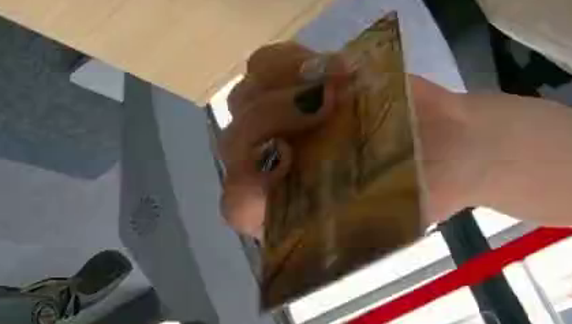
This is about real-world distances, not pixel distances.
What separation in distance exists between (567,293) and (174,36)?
11.026ft

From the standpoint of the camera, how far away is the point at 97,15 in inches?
18.87

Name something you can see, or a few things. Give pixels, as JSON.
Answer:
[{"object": "card", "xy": [350, 168]}]

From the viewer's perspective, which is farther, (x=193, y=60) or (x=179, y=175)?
(x=179, y=175)

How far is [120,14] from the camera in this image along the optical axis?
1.609ft

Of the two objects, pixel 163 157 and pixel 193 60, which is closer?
pixel 193 60

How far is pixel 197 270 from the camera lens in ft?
4.008

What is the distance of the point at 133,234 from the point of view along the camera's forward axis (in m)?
1.362

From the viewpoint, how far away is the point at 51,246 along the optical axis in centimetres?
244.5

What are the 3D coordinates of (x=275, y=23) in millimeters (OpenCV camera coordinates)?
(-13, -131, 580)

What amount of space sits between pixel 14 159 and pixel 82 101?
34.1 centimetres

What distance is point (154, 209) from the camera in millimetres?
1340

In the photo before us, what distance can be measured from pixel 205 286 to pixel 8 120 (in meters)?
0.903

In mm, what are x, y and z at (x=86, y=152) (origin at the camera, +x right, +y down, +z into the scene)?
(-685, -36, 1960)

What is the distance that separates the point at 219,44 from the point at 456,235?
3.247m

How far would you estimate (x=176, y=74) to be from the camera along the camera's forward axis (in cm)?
58.6

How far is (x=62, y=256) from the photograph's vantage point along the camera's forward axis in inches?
101.38
